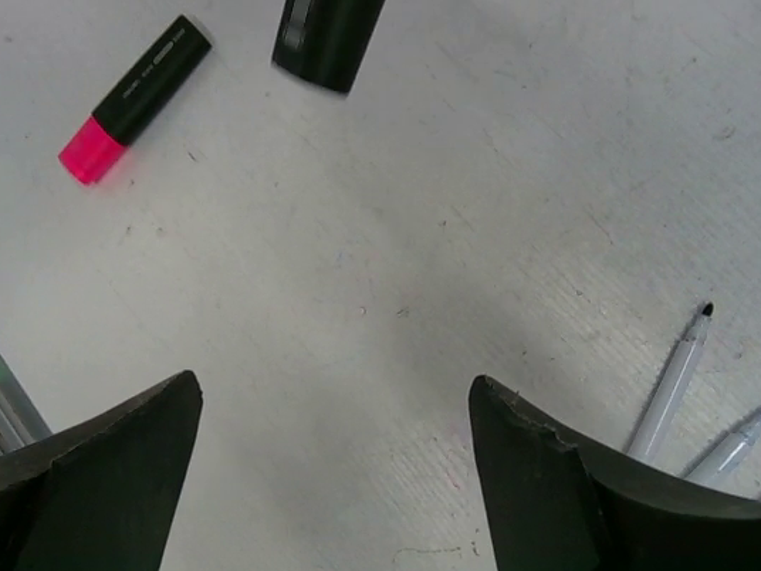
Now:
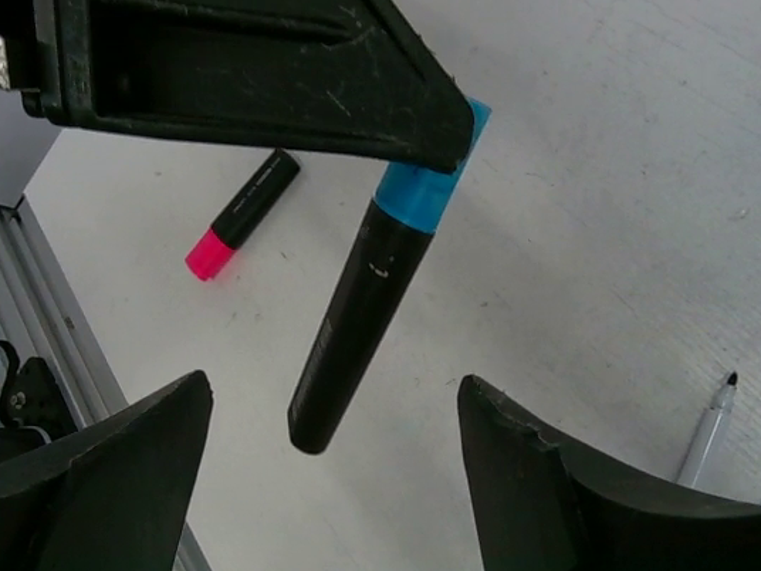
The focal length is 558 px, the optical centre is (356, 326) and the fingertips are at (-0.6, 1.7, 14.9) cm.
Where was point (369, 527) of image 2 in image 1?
[309, 473]
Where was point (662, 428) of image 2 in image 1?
[631, 360]
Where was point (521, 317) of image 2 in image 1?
[485, 239]
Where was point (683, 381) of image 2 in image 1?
[656, 311]
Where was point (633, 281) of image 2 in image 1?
[610, 203]
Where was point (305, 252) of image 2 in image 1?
[221, 153]
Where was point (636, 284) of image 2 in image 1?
[613, 206]
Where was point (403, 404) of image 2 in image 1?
[346, 335]
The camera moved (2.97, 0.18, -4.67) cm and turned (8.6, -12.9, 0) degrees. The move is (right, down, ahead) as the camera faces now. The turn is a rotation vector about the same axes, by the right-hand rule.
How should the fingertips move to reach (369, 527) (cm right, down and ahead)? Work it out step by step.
In image 1: (309, 473)
Lens distortion: small
With the camera's turn undone = (309, 473) rotated by (-8.6, 12.9, 0) degrees = (436, 569)
Parallax in x = 436 - 369 = 67 px
Pixels from centre = 436 - 356 = 80 px
Depth = (focal length * move right - pixels from centre * move ahead) / parallax = (558 * 2.97 - 80 * (-4.67)) / 67 = (1657.26 - (-373.6)) / 67 = 2030.86 / 67 = 30.3 cm
Right of the camera = (x - centre x) * depth / focal length = (369 - 356) * 30.3 / 558 = 0.7 cm
Down from the camera = (y - centre y) * depth / focal length = (527 - 326) * 30.3 / 558 = 10.9 cm
Offset = (right, down, depth) - fingertips = (0.7, 10.9, 30.3) - (-0.6, 1.7, 14.9) = (1.3, 9.2, 15.4) cm
Between the fingers? no
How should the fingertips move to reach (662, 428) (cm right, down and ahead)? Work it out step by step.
In image 1: (631, 360)
Lens distortion: small
With the camera's turn undone = (631, 360) rotated by (-8.6, 12.9, 0) degrees = (819, 458)
Parallax in x = 819 - 662 = 157 px
Pixels from centre = 819 - 356 = 463 px
Depth = (focal length * move right - pixels from centre * move ahead) / parallax = (558 * 2.97 - 463 * (-4.67)) / 157 = (1657.26 - (-2162.21)) / 157 = 3819.47 / 157 = 24.3 cm
Right of the camera ~ 13.5 cm
Down from the camera ~ 4.5 cm
Offset = (right, down, depth) - fingertips = (13.5, 4.5, 24.3) - (-0.6, 1.7, 14.9) = (14.1, 2.8, 9.4) cm
Between the fingers? no
